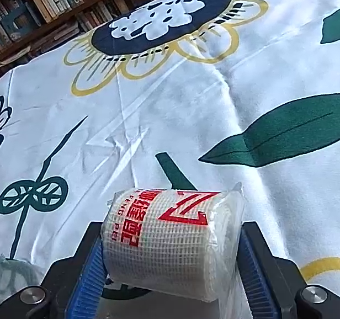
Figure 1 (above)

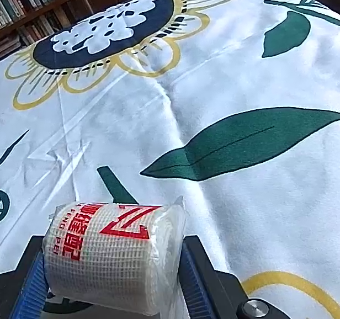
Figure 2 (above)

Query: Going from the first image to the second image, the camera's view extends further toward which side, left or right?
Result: Right.
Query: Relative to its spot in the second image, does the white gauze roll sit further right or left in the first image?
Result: Right.
